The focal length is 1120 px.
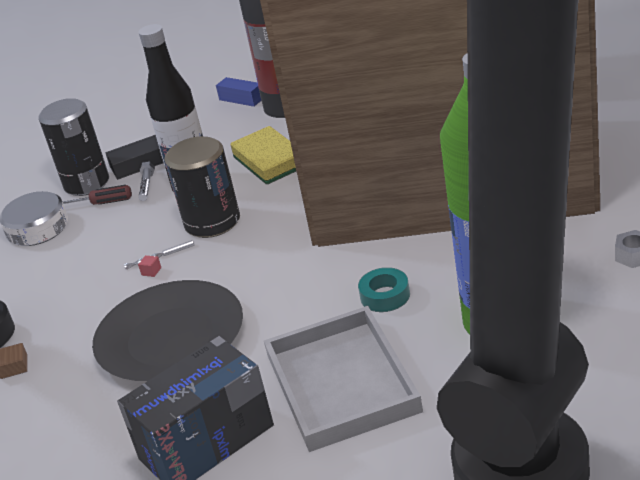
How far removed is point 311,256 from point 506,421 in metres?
0.48

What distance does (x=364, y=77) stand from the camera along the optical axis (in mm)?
1228

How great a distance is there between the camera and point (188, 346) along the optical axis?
1245mm

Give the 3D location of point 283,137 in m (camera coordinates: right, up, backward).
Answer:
(-0.050, 0.141, -1.545)

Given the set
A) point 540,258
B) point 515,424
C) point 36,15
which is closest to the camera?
point 540,258

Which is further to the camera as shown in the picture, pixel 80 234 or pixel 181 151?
pixel 80 234

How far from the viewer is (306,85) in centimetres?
123.5

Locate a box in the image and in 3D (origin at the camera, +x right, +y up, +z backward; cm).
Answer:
(197, 412), at (-11.5, -16.2, -105.1)

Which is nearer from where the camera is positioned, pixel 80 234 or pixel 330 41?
pixel 330 41

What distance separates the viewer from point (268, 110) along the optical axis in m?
1.65

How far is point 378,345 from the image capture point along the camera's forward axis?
1194mm

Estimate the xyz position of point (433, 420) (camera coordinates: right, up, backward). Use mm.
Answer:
(111, -176, -1096)

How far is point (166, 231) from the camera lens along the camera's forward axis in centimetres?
144.8

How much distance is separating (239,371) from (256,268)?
288 millimetres

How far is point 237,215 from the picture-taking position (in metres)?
1.43

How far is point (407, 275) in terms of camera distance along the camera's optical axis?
1.29 meters

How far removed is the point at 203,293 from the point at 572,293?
419 mm

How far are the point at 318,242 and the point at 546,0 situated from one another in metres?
0.69

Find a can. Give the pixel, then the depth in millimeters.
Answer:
(33, 218), 1461 millimeters
